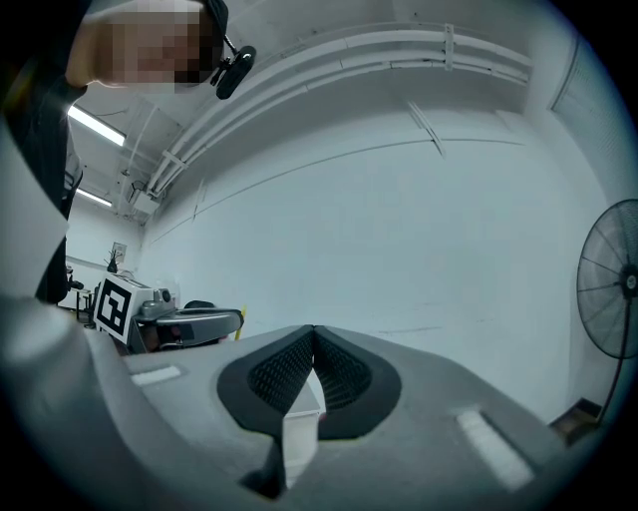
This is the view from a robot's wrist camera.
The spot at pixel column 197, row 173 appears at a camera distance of 1.92 m.
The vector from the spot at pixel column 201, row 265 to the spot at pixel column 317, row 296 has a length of 1.22 m.
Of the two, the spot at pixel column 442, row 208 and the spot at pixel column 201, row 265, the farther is the spot at pixel column 201, row 265.
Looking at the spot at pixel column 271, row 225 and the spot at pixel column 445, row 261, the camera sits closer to the spot at pixel column 445, row 261.
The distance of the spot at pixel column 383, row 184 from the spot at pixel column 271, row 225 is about 0.75 m.
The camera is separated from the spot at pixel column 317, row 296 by 0.78 m.
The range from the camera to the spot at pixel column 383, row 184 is 0.78 m.
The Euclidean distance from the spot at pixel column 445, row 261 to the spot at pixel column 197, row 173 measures 3.17 m.
